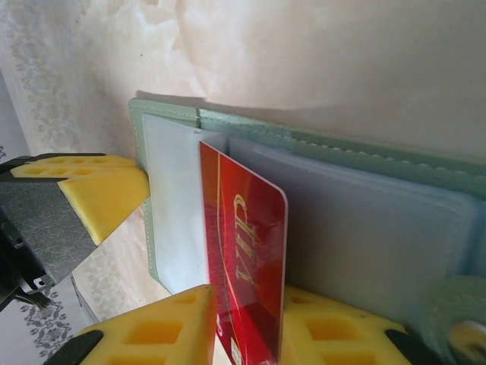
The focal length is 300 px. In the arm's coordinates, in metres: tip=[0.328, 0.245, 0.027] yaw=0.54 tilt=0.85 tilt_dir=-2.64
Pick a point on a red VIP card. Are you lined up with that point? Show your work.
Red VIP card: at (243, 220)
Spot straight below the gripper: (245, 298)
Gap right in the image ~ -0.002 m
Gap up in the image ~ 0.027 m
Image right, in the arm's axes = (cos(yaw), sin(yaw)) = (cos(0.54), sin(0.54)) = (0.858, 0.514)
Image up, in the arm's axes = (-sin(yaw), cos(yaw)) = (-0.514, 0.858)
Move = gap right * image right + gap up * image up = -0.002 * (0.858, 0.514) + 0.027 * (-0.514, 0.858) = (-0.016, 0.022) m
New position = tip + move = (0.328, 0.245) + (-0.016, 0.022) = (0.312, 0.267) m
Distance to move = sqrt((-0.016)**2 + 0.022**2) = 0.027 m
Lined up (within 0.02 m)? 0.027 >= 0.02, so no
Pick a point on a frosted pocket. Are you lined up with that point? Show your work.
Frosted pocket: at (175, 205)
Spot straight below the gripper: (245, 298)
Gap right in the image ~ -0.066 m
Gap up in the image ~ 0.002 m
Image right, in the arm's axes = (cos(yaw), sin(yaw)) = (cos(0.54), sin(0.54)) = (0.858, 0.514)
Image up, in the arm's axes = (-sin(yaw), cos(yaw)) = (-0.514, 0.858)
Move = gap right * image right + gap up * image up = -0.066 * (0.858, 0.514) + 0.002 * (-0.514, 0.858) = (-0.058, -0.032) m
New position = tip + move = (0.328, 0.245) + (-0.058, -0.032) = (0.270, 0.213) m
Distance to move = sqrt((-0.058)**2 + (-0.032)**2) = 0.066 m
Lined up (within 0.02 m)? 0.066 >= 0.02, so no
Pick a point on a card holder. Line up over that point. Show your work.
Card holder: at (357, 220)
Spot straight below the gripper: (245, 298)
Gap right in the image ~ 0.025 m
Gap up in the image ~ 0.034 m
Image right, in the arm's axes = (cos(yaw), sin(yaw)) = (cos(0.54), sin(0.54)) = (0.858, 0.514)
Image up, in the arm's axes = (-sin(yaw), cos(yaw)) = (-0.514, 0.858)
Move = gap right * image right + gap up * image up = 0.025 * (0.858, 0.514) + 0.034 * (-0.514, 0.858) = (0.004, 0.042) m
New position = tip + move = (0.328, 0.245) + (0.004, 0.042) = (0.332, 0.287) m
Distance to move = sqrt(0.004**2 + 0.042**2) = 0.042 m
Lined up before moving (within 0.02 m)? 0.042 >= 0.02, so no
